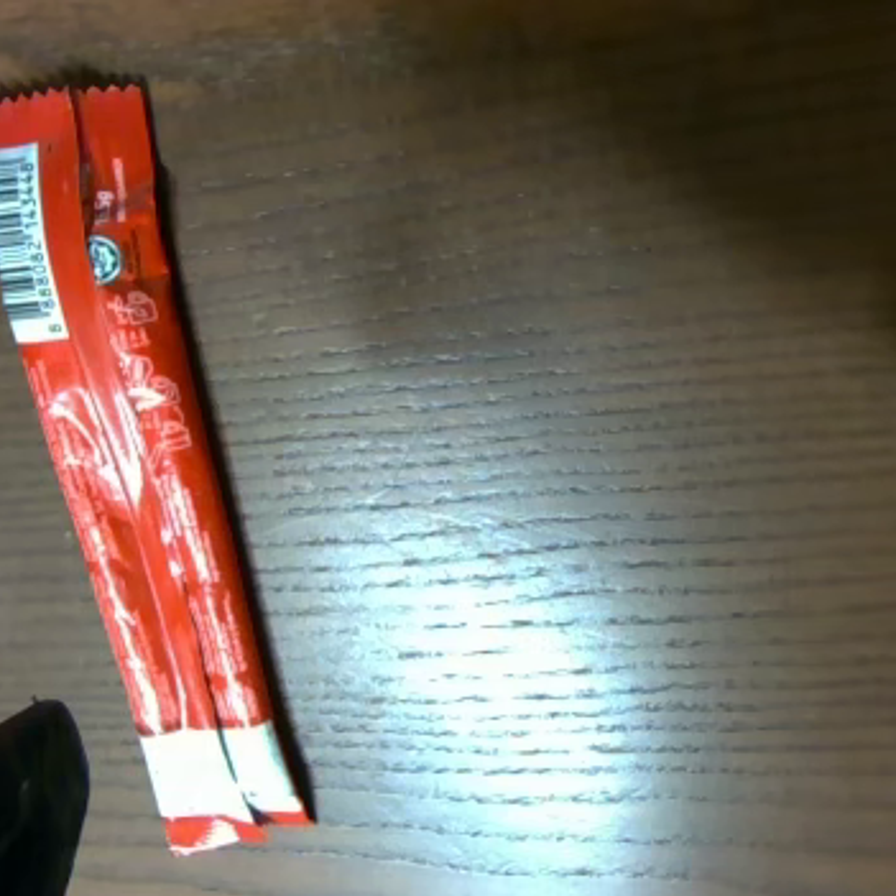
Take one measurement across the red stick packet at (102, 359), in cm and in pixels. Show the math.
Real size ≈ 15.2 cm
Edge pixels: (43, 96), (212, 846)
Size in the image = √((212 − 43)² + (846 − 96)²) = 769 px
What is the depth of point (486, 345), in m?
0.147
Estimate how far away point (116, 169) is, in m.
0.138
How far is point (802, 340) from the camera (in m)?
0.140
